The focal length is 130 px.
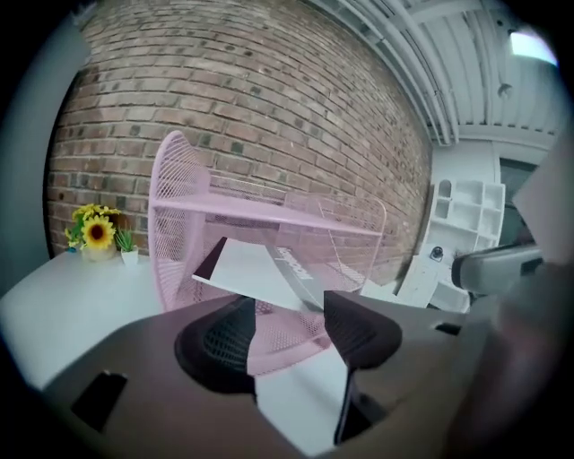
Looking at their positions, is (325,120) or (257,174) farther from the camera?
(325,120)

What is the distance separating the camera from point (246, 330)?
3.02 inches

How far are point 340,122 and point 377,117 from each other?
1.278ft

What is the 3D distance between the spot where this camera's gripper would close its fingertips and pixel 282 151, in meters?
0.480

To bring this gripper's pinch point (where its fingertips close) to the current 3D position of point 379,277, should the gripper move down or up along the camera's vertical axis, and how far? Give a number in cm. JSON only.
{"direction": "down", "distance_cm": 43.8}

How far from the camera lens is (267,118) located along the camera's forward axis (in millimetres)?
399

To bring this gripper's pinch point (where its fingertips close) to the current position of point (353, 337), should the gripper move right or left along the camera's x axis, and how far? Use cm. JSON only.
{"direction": "right", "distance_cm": 2.9}

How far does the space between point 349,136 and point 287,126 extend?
0.343 m

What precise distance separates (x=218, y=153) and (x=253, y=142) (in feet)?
0.397

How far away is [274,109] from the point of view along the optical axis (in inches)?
15.67

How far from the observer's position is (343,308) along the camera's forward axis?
0.227 feet

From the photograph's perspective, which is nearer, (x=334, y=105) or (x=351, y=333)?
(x=351, y=333)

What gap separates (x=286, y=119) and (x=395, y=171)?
3.004 ft

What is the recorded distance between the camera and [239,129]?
373 millimetres

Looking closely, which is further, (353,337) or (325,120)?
(325,120)

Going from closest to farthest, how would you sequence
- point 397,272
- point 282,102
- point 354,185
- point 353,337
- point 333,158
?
point 353,337, point 282,102, point 333,158, point 354,185, point 397,272

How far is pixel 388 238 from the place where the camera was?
3.318 feet

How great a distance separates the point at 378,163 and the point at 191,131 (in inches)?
38.10

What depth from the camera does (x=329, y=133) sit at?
20.38 inches

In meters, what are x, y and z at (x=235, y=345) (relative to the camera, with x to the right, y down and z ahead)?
(-0.032, 0.072, 0.064)

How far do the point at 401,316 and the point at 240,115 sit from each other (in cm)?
56.0

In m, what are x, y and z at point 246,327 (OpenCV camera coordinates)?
(-0.029, 0.068, 0.077)

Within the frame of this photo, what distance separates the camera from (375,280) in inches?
43.21

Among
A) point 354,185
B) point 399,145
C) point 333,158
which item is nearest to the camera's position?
point 333,158

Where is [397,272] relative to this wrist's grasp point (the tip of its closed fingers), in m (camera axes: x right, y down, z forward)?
(1.410, 0.536, 1.318)

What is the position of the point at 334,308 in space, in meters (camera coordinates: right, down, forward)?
(0.030, 0.053, 0.079)

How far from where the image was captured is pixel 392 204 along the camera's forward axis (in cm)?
90.9
